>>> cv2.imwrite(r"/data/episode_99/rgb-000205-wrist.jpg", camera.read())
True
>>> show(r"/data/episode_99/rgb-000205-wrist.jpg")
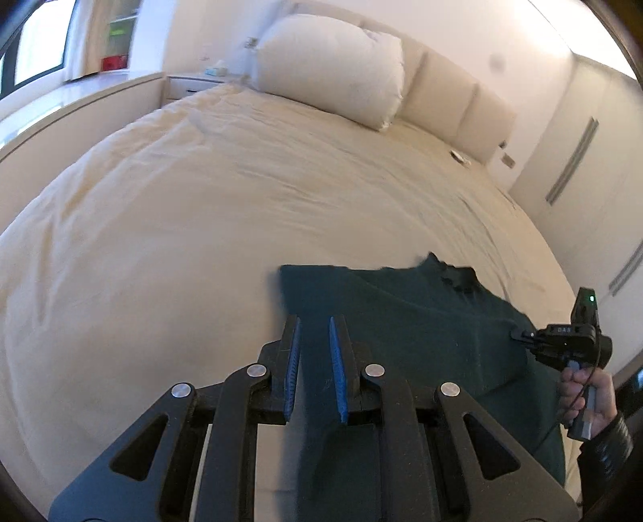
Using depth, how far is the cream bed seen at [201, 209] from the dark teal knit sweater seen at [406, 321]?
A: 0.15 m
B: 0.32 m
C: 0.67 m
B: 0.32 m
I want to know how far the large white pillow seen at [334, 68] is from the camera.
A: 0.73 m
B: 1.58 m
A: 0.73 m
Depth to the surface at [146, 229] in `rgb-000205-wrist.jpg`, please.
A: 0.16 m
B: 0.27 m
B: 0.27 m
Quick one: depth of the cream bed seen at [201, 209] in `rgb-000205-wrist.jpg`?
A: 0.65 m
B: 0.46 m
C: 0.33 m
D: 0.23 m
C: 0.33 m
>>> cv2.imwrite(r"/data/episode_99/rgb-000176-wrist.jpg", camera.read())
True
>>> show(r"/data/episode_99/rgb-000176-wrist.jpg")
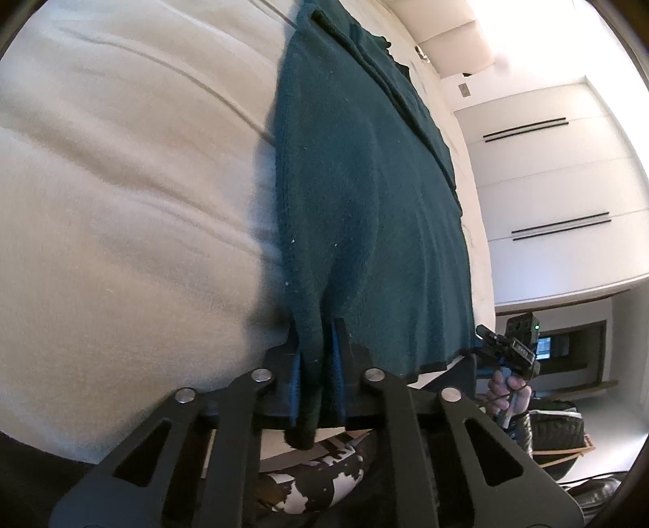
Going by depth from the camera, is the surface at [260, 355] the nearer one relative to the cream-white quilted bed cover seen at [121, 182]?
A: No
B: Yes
A: No
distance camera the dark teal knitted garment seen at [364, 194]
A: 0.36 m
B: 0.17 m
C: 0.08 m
B: 0.17 m
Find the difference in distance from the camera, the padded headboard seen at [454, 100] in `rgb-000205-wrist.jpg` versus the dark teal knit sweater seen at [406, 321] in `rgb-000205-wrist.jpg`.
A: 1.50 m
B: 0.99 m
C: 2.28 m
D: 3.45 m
B: 0.99 m
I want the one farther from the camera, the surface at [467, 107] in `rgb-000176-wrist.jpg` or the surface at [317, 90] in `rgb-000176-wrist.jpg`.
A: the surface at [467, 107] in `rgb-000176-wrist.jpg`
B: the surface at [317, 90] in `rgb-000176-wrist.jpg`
A: the surface at [467, 107] in `rgb-000176-wrist.jpg`
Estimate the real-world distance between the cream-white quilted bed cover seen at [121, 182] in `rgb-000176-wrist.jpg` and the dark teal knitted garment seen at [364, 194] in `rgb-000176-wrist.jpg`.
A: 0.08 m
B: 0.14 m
B: 0.14 m
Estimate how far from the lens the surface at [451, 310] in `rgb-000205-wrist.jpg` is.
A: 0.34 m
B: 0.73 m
A: 0.34 m
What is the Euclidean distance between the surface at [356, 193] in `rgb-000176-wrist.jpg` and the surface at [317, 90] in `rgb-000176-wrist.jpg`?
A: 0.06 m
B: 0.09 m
B: 0.09 m
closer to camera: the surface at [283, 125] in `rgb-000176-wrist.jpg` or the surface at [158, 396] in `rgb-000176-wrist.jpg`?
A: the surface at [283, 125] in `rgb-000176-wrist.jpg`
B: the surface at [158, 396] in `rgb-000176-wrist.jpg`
B: the surface at [158, 396] in `rgb-000176-wrist.jpg`
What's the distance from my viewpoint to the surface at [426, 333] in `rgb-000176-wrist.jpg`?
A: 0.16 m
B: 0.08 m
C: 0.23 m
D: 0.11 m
C: 0.23 m
